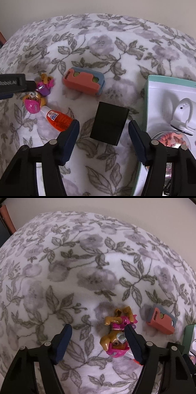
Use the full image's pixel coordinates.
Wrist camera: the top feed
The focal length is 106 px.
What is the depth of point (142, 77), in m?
0.182
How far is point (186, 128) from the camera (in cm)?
9.3
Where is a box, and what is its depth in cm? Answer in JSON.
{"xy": [186, 85], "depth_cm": 14.4}
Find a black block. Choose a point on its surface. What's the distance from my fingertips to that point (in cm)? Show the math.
Where the fingertips would meet: pixel (103, 122), depth ~ 12.9 cm
Black block: pixel (109, 125), depth ~ 12.9 cm
Ahead = object depth - fingertip depth = 12.9 - 12.9 = 0.0 cm
Right of the fingertips ~ 0.7 cm
Down from the fingertips ~ 0.3 cm
Total distance = sqrt(ahead**2 + right**2 + down**2) = sqrt(0.0**2 + 0.7**2 + 0.3**2) = 0.8 cm
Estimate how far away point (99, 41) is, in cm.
23.5
